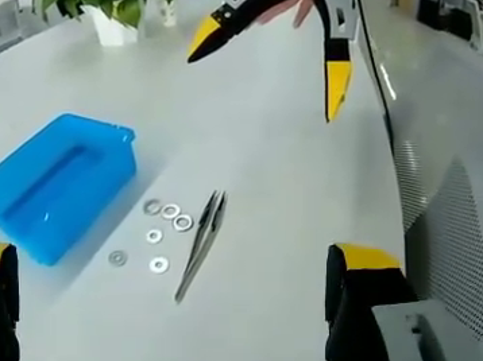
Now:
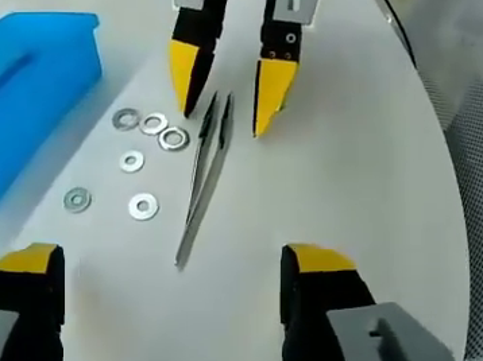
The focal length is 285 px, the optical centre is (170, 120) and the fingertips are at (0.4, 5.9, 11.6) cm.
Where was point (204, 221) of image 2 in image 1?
[196, 275]
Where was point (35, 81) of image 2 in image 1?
[88, 172]
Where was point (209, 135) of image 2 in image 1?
[207, 221]
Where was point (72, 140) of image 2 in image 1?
[114, 219]
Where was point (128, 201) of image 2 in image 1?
[150, 261]
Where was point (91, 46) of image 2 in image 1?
[128, 152]
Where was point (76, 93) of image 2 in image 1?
[117, 184]
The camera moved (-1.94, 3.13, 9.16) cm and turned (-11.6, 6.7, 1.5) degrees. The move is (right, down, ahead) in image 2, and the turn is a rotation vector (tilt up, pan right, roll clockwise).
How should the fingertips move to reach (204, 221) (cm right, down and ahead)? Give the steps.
Same point in image 1: (196, 275)
Lens distortion: too large to triangulate
Depth: about 13.9 cm
Right of the camera: about 1.7 cm
Down from the camera: about 5.2 cm
From the fingertips = (right, down, depth) - fingertips = (1.7, 5.2, 13.9) - (0.4, 5.9, 11.6) = (1.3, -0.7, 2.3) cm
Is that point where the fingertips would close? no
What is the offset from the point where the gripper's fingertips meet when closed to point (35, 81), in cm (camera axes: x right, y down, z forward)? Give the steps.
Same point in image 1: (88, 172)
Lens distortion: too large to triangulate
Depth: about 16.4 cm
Right of the camera: about -8.4 cm
Down from the camera: about -2.4 cm
From the fingertips = (right, down, depth) - fingertips = (-8.4, -2.4, 16.4) - (0.4, 5.9, 11.6) = (-8.8, -8.3, 4.8) cm
Is that point where the fingertips would close? no
